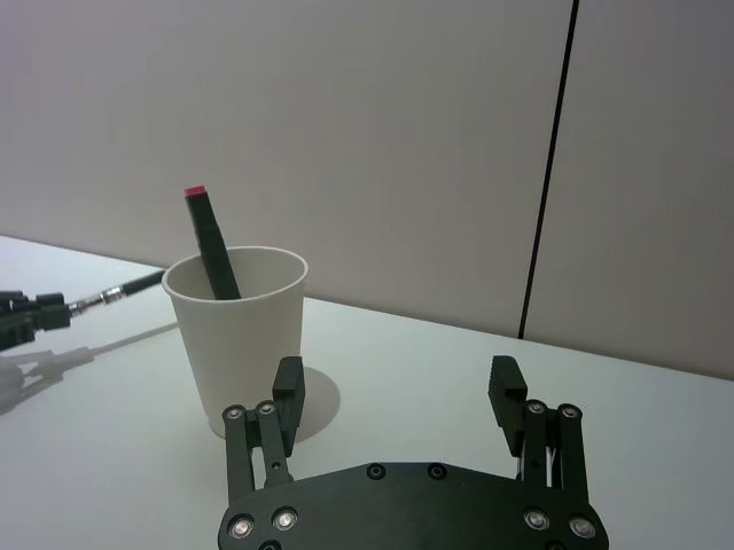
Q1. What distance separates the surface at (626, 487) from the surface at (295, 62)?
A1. approx 41.8cm

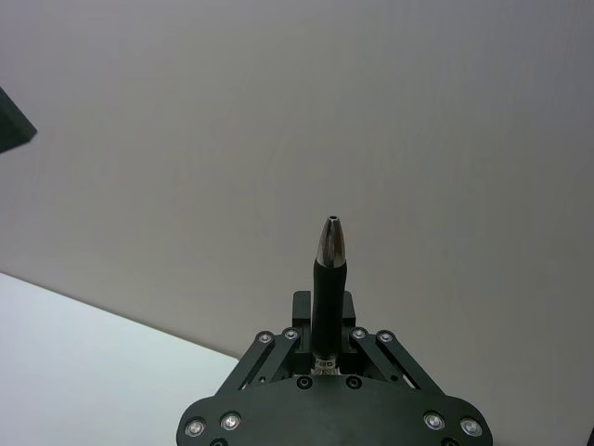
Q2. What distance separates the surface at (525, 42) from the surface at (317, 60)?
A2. approx 14.7cm

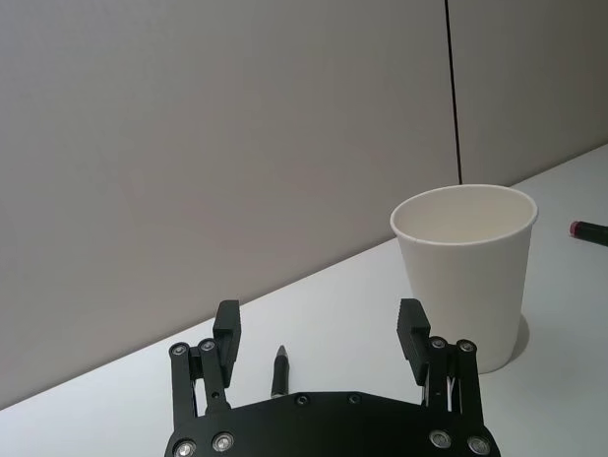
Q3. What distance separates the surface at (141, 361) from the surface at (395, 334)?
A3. approx 24.3cm

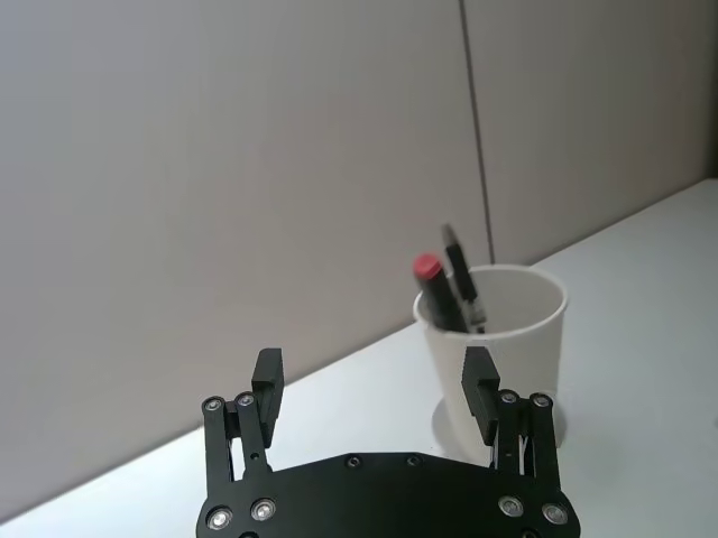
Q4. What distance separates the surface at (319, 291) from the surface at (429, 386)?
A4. approx 13.4cm

